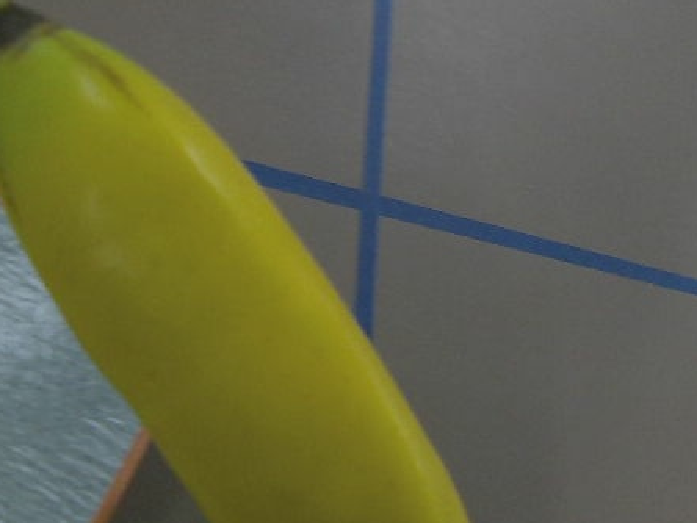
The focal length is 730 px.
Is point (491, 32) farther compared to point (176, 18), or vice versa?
point (491, 32)

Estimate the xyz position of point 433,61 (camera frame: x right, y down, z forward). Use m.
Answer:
(0.044, -0.105, 0.387)

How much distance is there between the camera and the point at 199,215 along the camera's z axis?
107 millimetres

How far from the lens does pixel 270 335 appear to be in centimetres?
10.9

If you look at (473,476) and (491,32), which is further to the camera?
(491,32)

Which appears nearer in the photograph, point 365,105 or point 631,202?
point 365,105

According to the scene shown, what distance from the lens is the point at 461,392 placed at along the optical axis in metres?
0.355

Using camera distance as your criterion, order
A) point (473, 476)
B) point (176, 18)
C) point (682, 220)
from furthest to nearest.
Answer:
point (682, 220), point (473, 476), point (176, 18)

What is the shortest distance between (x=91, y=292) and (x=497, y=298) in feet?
0.963

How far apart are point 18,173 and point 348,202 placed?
0.245 metres

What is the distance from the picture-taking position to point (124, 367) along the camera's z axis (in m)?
0.110

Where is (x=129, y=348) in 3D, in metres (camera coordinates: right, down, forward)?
(-0.033, 0.013, 0.108)

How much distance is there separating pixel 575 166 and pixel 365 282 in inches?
6.17

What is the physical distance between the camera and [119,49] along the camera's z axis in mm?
312

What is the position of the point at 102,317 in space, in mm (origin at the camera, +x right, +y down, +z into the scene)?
(-37, 8, 107)

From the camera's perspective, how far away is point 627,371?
407 millimetres

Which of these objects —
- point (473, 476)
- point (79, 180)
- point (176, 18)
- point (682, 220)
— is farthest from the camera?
point (682, 220)

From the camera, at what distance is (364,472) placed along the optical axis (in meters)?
0.111

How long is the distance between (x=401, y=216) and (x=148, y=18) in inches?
5.79

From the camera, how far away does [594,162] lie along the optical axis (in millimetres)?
426

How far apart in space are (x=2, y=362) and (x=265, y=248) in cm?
14.4

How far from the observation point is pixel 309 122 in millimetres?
347

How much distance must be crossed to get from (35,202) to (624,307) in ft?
1.217
